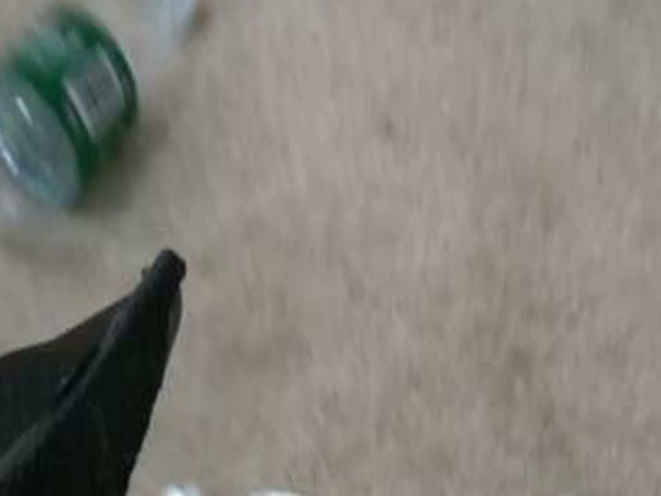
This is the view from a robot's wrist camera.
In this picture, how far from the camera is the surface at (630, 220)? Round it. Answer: Around 29 cm.
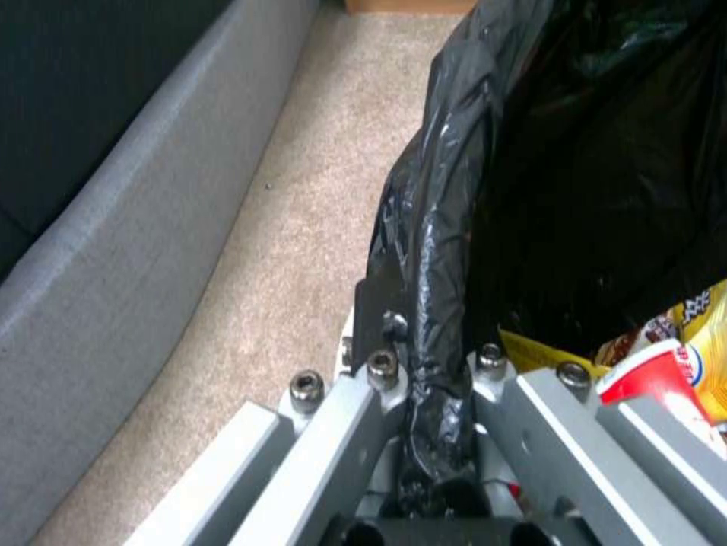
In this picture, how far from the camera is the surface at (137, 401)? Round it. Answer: Around 48 cm.
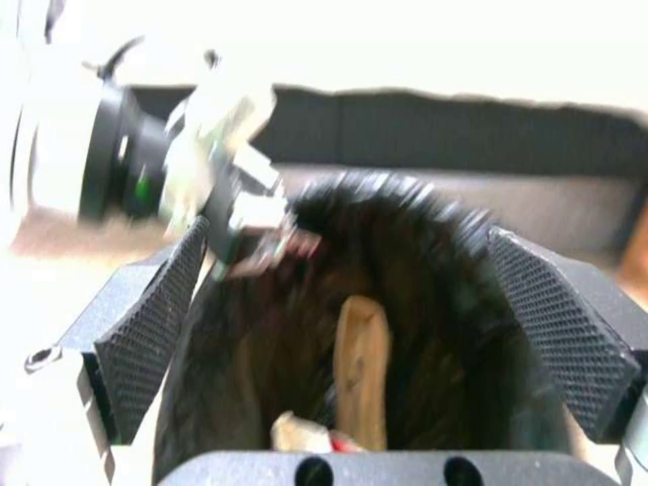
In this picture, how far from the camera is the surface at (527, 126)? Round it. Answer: Around 65 cm.
